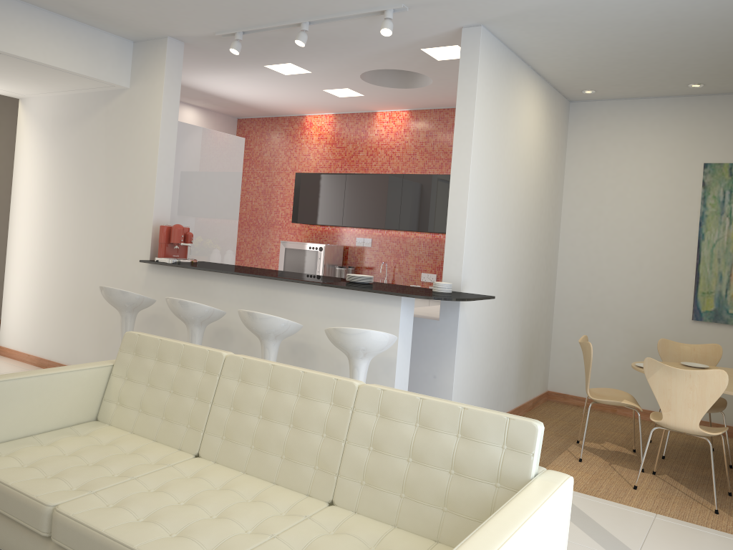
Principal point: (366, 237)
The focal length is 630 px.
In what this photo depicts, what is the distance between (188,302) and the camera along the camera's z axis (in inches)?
178

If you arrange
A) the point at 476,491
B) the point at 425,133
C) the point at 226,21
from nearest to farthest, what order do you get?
1. the point at 476,491
2. the point at 226,21
3. the point at 425,133

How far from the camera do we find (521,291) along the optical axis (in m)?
5.82

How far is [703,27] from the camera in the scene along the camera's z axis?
4403 mm

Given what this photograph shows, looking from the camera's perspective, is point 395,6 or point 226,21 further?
point 226,21

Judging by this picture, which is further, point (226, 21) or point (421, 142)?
point (421, 142)

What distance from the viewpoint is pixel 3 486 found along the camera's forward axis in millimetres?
2566

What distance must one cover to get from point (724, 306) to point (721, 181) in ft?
3.83

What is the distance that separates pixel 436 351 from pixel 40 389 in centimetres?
268

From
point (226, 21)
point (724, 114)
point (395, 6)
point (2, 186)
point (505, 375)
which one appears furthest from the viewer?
point (2, 186)

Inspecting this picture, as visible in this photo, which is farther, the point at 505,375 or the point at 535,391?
the point at 535,391

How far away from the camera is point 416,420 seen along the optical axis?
8.30 ft

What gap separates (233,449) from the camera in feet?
9.56

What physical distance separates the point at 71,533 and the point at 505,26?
4.12 meters

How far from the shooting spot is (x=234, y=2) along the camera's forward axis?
464 cm

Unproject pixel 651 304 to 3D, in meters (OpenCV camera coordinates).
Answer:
(2.82, 0.66, 6.25)

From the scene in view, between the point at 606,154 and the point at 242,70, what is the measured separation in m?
3.87

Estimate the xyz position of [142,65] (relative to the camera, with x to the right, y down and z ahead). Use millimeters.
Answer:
(-2033, -1563, 5760)

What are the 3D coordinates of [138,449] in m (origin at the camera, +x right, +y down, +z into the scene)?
(-1.10, 1.02, 3.06)

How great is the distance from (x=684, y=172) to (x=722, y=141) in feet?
1.40

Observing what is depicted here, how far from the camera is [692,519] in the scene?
387 centimetres

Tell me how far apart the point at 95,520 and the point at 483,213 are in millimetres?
3463

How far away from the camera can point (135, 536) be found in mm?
2209
